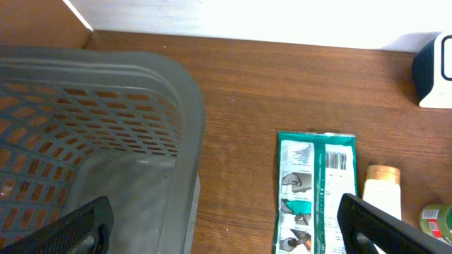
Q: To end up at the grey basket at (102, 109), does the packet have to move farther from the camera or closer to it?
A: closer
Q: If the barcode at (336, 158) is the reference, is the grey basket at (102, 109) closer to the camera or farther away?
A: closer
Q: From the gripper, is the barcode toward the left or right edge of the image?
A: right
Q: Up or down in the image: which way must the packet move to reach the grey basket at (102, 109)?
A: up
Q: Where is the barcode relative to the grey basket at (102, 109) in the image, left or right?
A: right
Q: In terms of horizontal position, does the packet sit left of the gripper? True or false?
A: false
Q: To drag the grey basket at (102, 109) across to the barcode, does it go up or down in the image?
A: down
